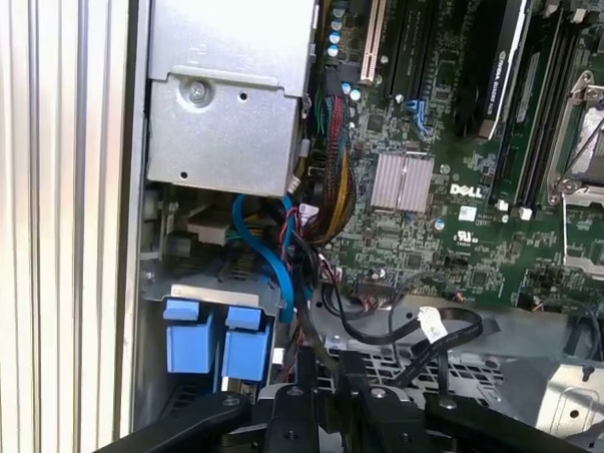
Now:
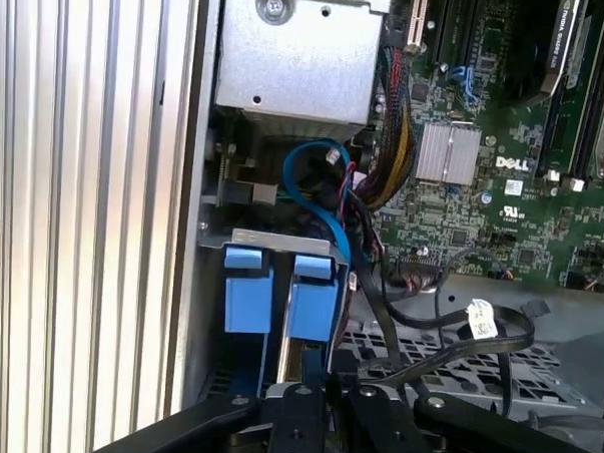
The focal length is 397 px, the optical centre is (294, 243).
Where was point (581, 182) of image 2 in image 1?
[529, 211]
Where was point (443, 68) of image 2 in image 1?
[398, 99]
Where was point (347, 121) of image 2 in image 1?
[266, 194]
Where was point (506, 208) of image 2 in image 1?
[460, 233]
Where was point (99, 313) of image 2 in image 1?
[80, 325]
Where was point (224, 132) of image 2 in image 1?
[164, 192]
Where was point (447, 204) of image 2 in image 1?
[402, 229]
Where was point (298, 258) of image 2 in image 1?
[231, 309]
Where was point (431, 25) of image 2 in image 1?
[384, 60]
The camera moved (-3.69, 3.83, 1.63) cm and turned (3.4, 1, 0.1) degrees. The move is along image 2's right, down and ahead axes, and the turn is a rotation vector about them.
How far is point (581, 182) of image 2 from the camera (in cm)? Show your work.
Match in image 1: (529, 211)
Lens distortion: small
With the camera's turn undone = (529, 211) rotated by (-3.4, -1, -0.1) degrees = (519, 234)
Shift in x = 519 − 581 = -62 px
Pixels from centre = 519 − 294 = 225 px
Depth = (focal length × move right − pixels from centre × move ahead) / shift = (397 × (-3.69) − 225 × 1.63) / (-62) = (-1464.93 − 366.75) / (-62) = -1831.68 / (-62) = 29.5 cm
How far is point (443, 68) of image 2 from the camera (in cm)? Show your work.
Match in image 1: (398, 99)
Lens distortion: small
With the camera's turn undone = (398, 99) rotated by (-3.4, -1, -0.1) degrees = (388, 126)
Shift in y = 126 − 68 = 58 px
Pixels from centre = 126 − 243 = -117 px
Depth = (focal length × move down − pixels from centre × move ahead) / shift = (397 × 3.83 − (-117) × 1.63) / 58 = (1520.51 − (-190.71)) / 58 = 1711.22 / 58 = 29.5 cm
